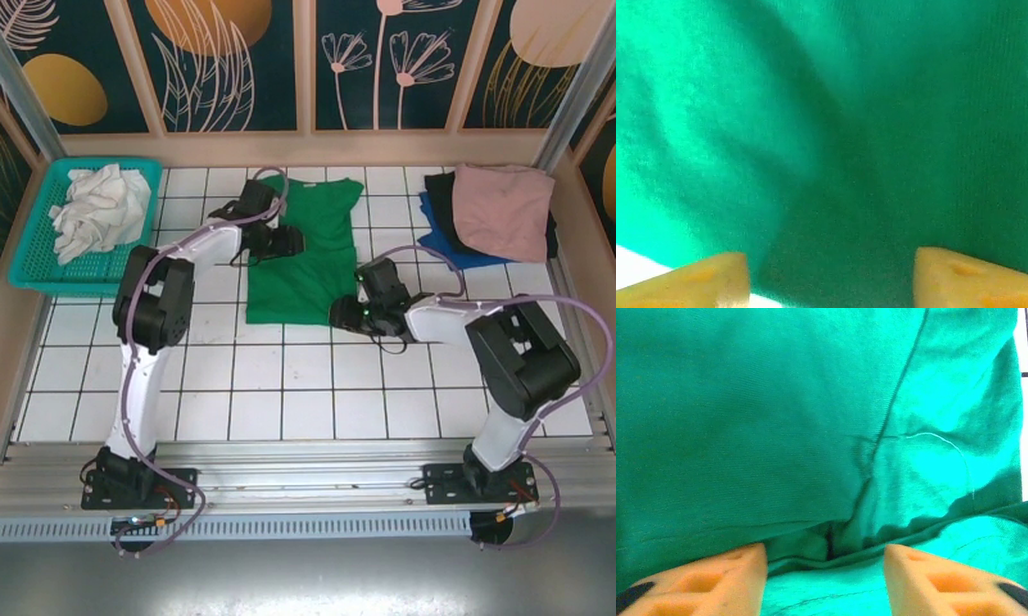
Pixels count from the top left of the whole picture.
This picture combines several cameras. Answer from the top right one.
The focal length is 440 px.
Operator: in gripper-cam coordinates, is the green cloth at pixel (x=744, y=43) an up move or a down move?
Robot: up
Operator: What's the left-right separation from the fingertips to the green cloth at pixel (x=744, y=43)? Use millimetres. Count left as positive.
Robot: 21
Operator: the depth at the green cloth at pixel (x=744, y=43)? Use millimetres.
Robot: 108
